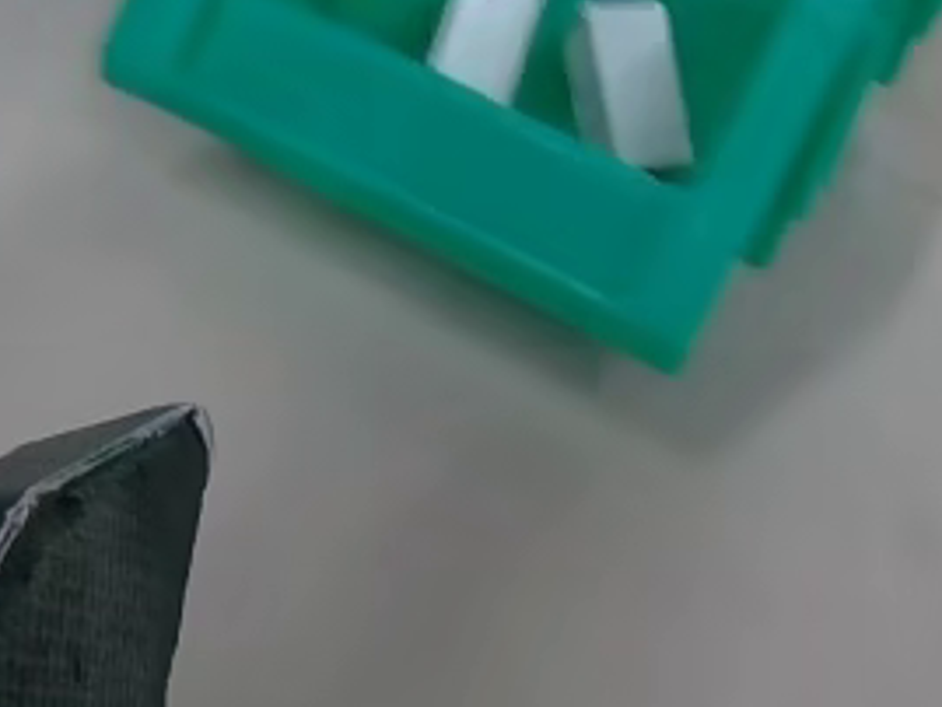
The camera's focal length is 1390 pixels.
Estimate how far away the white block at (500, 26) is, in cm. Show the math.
True size ≈ 1.7 cm
Opposite edges: (447, 8), (530, 37)
Apparent size = √((530 - 447)² + (37 - 8)²) = 88 px
Depth = focal length × true size / apparent size = 1390 × 1.7 / 88 = 26.9 cm
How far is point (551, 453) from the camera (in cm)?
23.3
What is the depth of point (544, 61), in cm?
30.8
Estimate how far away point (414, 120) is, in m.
0.237
